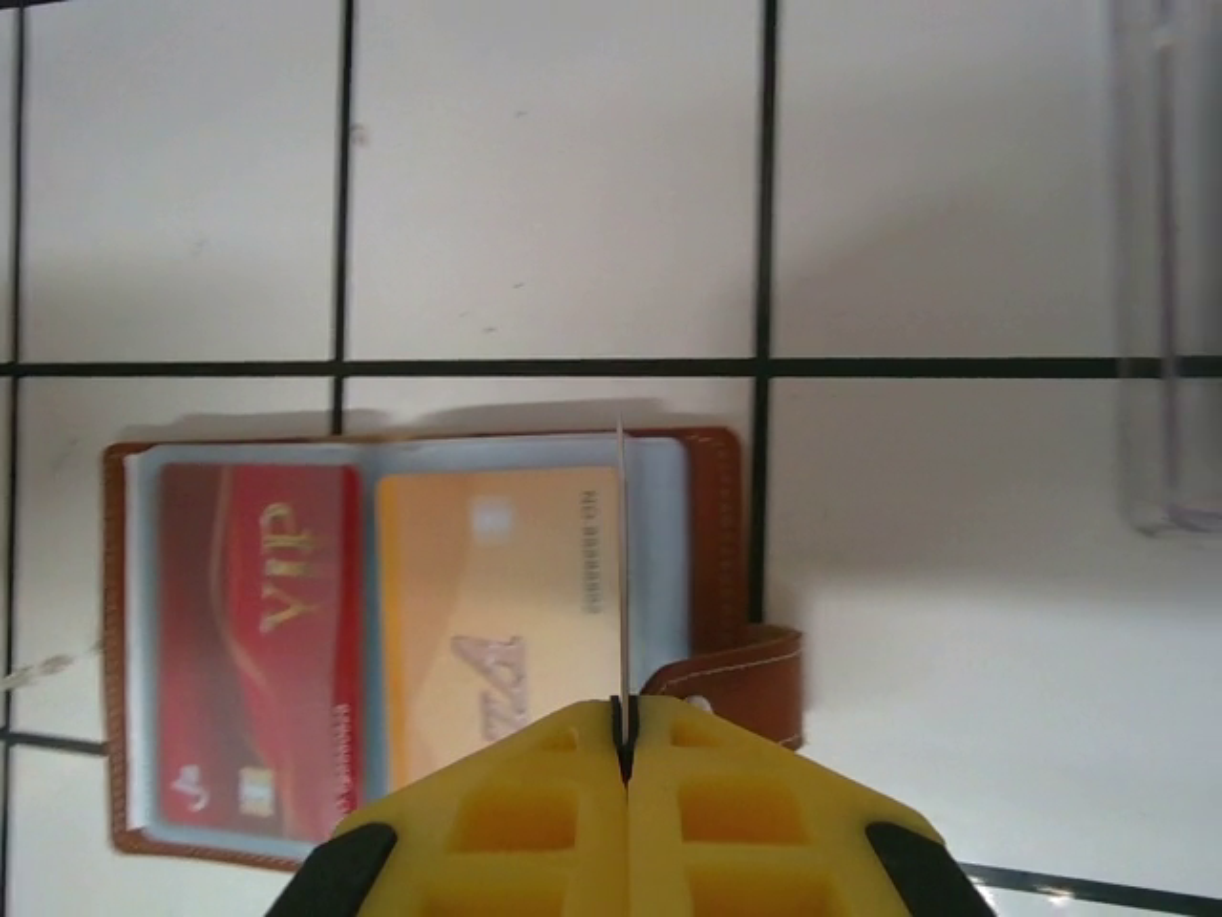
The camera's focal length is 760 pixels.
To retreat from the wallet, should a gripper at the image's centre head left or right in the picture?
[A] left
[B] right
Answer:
B
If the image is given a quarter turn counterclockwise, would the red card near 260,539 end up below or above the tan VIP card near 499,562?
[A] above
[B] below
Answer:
B
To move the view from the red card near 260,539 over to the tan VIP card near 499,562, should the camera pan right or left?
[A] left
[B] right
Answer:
B
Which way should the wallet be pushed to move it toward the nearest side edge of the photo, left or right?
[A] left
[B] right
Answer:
A
